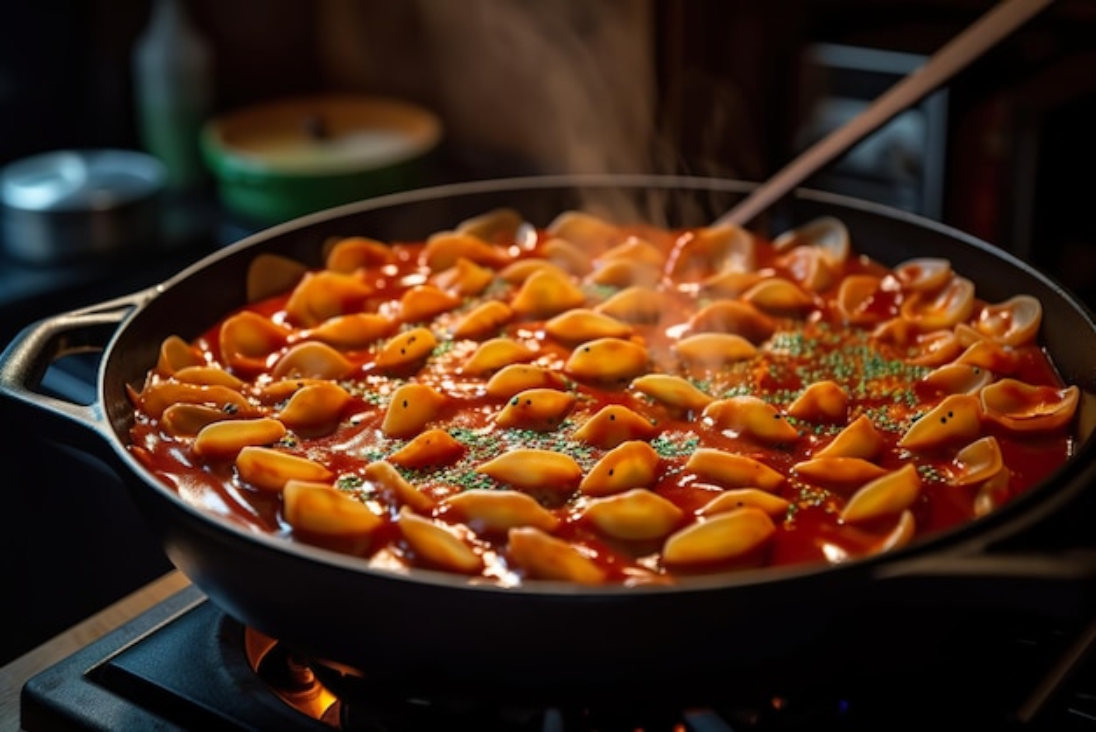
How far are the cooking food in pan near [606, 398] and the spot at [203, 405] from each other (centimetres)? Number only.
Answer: 12
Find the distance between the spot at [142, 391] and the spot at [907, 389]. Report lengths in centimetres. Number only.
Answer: 24
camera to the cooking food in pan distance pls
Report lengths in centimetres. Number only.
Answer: 61
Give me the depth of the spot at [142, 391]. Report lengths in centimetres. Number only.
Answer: 62
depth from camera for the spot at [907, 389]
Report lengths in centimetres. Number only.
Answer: 61
